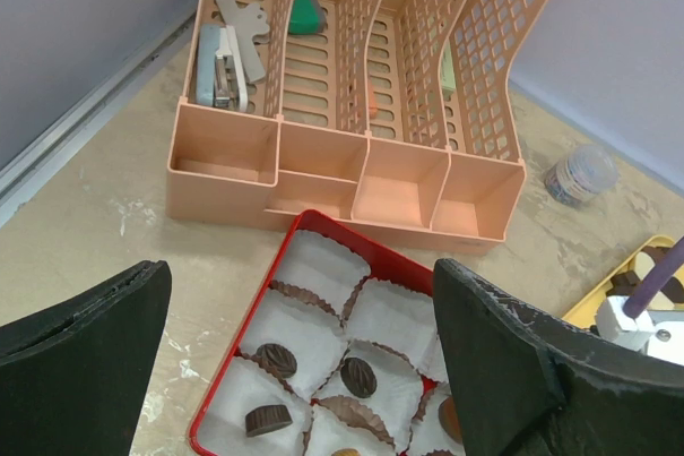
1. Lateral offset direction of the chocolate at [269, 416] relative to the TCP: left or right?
Left
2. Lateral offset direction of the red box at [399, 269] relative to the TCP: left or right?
Right
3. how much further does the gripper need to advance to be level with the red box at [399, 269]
Roughly 0.16 m
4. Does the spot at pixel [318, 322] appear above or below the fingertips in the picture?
Below
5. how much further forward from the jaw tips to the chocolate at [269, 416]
Roughly 0.04 m
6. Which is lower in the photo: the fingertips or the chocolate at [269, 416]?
The chocolate at [269, 416]
